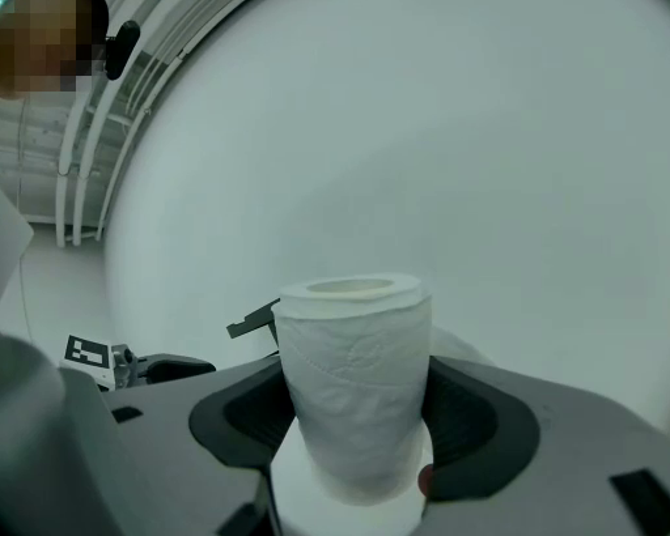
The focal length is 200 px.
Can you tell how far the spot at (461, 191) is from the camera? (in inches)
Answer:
That's 9.1 in.
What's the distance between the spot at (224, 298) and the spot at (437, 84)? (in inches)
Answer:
24.2 in
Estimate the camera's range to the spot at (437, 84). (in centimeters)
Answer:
The camera is 22.1 cm from the spot at (437, 84).
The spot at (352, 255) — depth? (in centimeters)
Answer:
It's 30.2 cm away.
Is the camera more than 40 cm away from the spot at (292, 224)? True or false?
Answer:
False.
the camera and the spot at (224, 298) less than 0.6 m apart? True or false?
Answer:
True.
